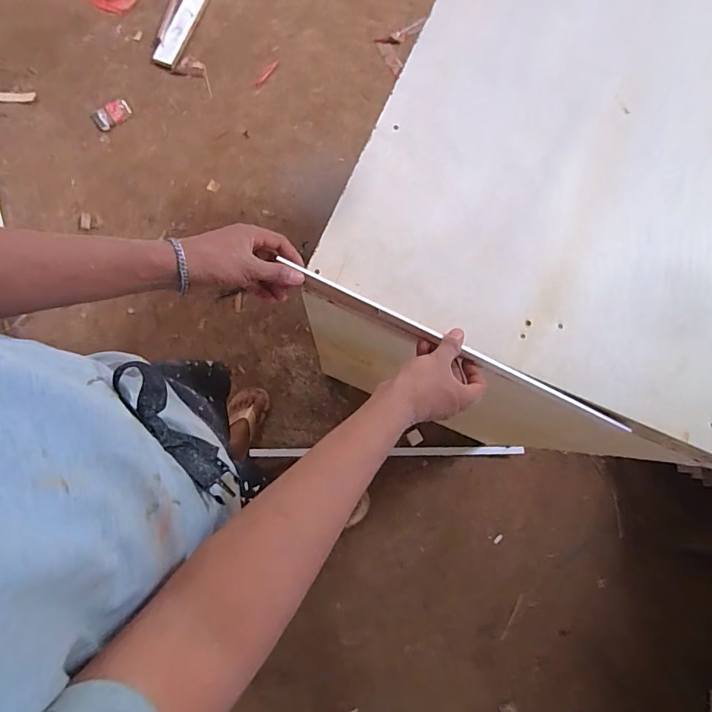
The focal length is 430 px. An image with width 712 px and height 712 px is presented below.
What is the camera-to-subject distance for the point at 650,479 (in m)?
1.47

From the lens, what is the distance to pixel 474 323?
0.51m

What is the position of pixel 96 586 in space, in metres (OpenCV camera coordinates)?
(-0.156, 0.139, 0.257)

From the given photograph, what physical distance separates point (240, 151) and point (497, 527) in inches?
64.79

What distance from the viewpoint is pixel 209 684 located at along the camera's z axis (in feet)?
0.79

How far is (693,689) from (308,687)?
45.23 inches

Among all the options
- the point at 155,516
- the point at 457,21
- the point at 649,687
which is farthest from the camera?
the point at 649,687

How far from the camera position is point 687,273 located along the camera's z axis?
0.56 metres

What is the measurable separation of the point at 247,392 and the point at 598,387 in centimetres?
109.8

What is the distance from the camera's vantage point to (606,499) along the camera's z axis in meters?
1.34

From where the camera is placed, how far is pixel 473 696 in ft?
4.14

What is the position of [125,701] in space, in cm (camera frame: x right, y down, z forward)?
(-11.1, 16.6, 20.5)

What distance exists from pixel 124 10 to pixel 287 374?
167.5 centimetres

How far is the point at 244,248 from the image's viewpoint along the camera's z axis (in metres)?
0.46

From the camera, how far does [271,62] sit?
1.67 m

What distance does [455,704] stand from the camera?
1.27 meters

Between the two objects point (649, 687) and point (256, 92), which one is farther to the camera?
point (256, 92)

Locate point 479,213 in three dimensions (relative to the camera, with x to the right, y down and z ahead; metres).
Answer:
(0.154, -0.177, 0.529)

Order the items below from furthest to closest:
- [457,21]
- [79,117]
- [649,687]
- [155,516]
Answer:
1. [79,117]
2. [649,687]
3. [457,21]
4. [155,516]

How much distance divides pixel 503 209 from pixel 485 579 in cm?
123.8

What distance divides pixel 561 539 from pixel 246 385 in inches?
44.91

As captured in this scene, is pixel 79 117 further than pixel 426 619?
Yes

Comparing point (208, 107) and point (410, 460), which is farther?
point (208, 107)
